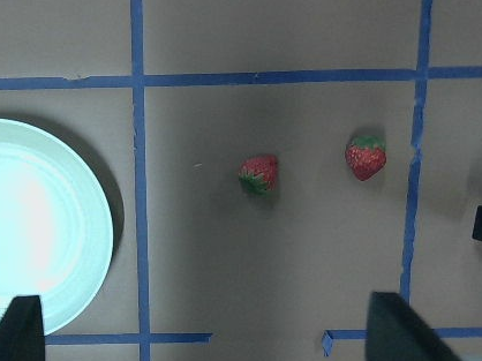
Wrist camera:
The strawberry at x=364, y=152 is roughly 3.1 cm across.
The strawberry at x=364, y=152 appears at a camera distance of 43.7 cm.
